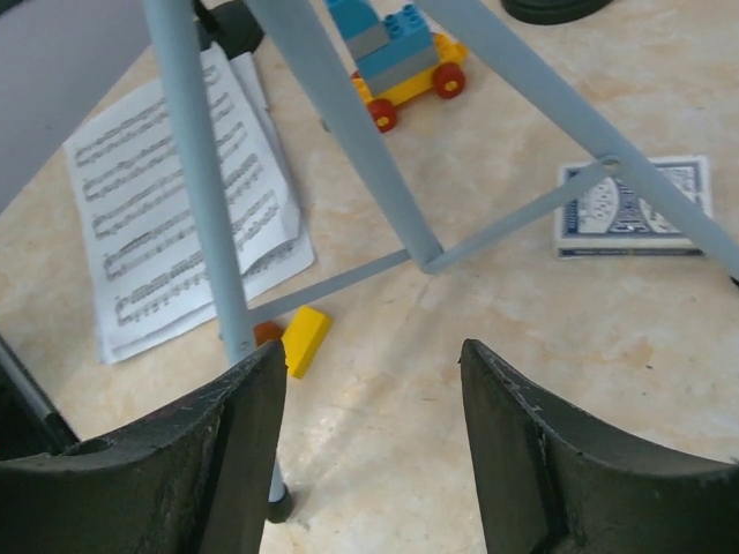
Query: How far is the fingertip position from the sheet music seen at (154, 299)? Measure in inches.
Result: 13.8
